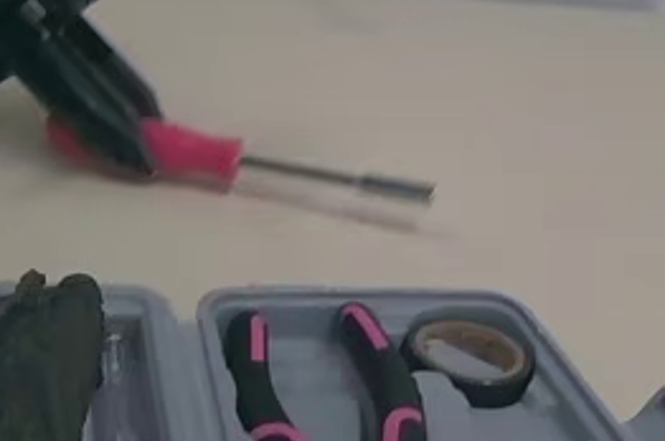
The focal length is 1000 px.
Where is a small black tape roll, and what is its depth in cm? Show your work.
Location: (486, 356)
Edges: (417, 321), (527, 389)
Size in the image = sqrt((527 - 417)^2 + (389 - 321)^2) = 129 px
Physical size: about 4.4 cm
Distance from the camera = focal length * physical size / size in the image = 1000 * 4.4 / 129 = 34.1 cm
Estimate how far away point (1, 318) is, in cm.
7.9
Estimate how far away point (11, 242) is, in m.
0.36
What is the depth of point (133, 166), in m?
0.42
